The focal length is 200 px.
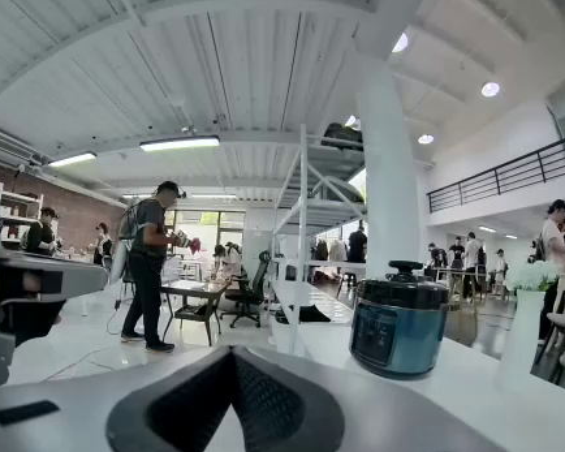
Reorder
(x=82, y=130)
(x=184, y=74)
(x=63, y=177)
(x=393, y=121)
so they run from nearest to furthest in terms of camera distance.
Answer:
1. (x=393, y=121)
2. (x=184, y=74)
3. (x=82, y=130)
4. (x=63, y=177)

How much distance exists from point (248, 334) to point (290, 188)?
1933 millimetres

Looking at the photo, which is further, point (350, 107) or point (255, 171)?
point (255, 171)

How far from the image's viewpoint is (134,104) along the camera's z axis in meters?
1.976

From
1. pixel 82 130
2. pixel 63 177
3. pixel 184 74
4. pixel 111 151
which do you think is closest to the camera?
pixel 184 74

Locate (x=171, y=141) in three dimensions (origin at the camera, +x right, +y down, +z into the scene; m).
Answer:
(-1.481, -1.234, 2.382)

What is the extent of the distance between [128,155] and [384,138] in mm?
4304

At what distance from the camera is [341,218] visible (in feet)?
6.371

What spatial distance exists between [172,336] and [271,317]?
55.66 inches

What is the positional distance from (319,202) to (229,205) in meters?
4.027

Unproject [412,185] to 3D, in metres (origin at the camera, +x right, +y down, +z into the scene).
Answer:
(0.829, -0.265, 1.210)

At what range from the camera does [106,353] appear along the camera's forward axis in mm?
1130

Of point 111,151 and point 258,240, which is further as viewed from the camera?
point 258,240

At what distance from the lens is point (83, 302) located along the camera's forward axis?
1.805 metres

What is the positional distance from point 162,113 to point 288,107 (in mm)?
1728

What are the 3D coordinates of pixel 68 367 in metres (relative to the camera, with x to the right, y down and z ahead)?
(-1.668, 1.134, 0.730)

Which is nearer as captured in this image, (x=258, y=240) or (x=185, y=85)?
(x=185, y=85)

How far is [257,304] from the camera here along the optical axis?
2.862 m

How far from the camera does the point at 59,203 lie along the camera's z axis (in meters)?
2.995

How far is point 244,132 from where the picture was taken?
2.889 meters

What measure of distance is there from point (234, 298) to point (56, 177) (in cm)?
531.0

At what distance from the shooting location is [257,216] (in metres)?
5.359

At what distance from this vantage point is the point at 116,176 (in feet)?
13.155
